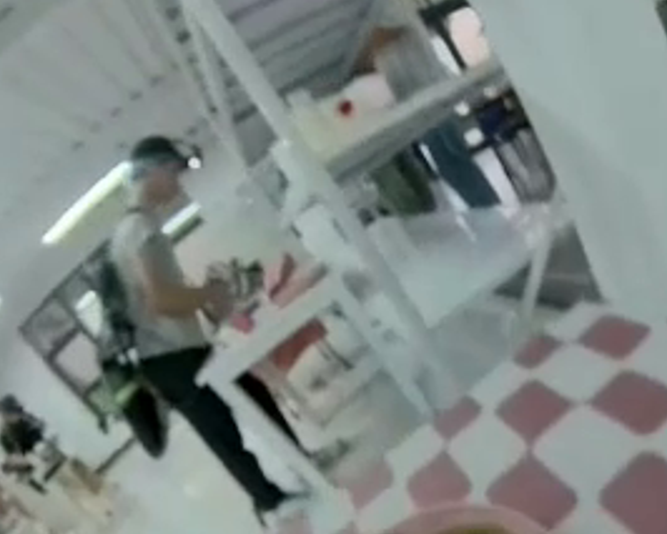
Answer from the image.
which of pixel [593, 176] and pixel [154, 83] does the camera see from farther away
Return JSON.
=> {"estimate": "pixel [154, 83]"}
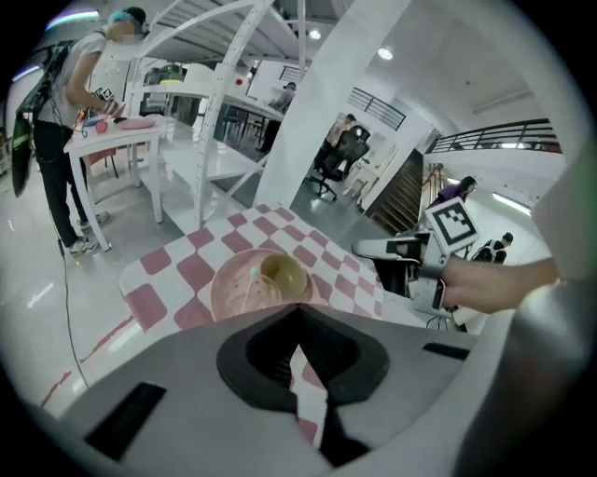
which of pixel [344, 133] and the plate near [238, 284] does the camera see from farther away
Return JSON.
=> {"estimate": "pixel [344, 133]"}
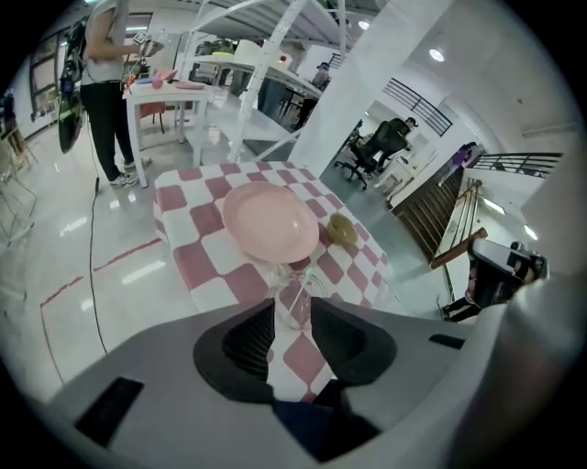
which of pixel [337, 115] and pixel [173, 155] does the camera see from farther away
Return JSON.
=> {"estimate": "pixel [173, 155]"}
